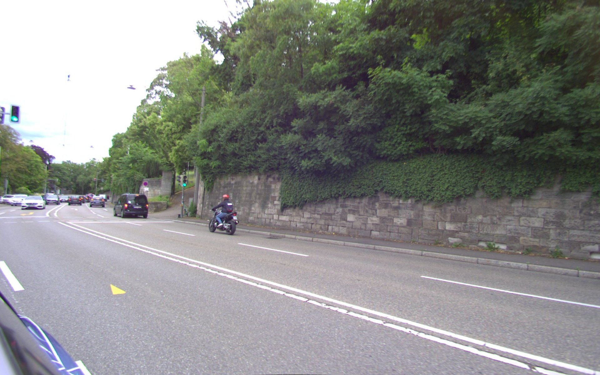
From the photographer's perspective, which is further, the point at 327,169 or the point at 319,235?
the point at 327,169

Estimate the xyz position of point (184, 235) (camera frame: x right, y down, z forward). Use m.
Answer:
(-4.03, 1.74, 11.31)

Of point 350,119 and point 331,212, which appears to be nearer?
point 350,119

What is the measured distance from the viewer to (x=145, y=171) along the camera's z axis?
3576 centimetres

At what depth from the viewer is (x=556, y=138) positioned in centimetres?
779

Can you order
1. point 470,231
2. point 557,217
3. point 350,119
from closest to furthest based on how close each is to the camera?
point 557,217 → point 470,231 → point 350,119

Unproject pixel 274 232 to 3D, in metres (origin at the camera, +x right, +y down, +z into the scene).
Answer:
(-0.94, 1.94, 13.72)

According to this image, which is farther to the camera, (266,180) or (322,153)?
(266,180)

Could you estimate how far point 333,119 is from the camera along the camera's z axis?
13.0 meters

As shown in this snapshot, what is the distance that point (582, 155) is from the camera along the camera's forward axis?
316 inches

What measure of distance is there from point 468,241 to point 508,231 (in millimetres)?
1114

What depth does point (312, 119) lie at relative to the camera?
13147 millimetres

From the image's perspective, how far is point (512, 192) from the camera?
9.19 meters

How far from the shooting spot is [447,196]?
10.2 meters

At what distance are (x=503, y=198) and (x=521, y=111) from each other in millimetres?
2509

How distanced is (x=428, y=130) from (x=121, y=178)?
141 feet

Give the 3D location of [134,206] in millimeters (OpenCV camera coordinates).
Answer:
(-11347, 1360, 22027)

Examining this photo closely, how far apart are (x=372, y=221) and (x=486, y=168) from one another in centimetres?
426

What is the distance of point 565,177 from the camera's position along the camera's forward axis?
27.4 ft

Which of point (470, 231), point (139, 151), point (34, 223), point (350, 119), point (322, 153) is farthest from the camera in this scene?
point (139, 151)

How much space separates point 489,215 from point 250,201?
1169 cm

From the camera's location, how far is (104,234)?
11.1 meters

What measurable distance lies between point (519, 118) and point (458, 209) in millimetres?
3082
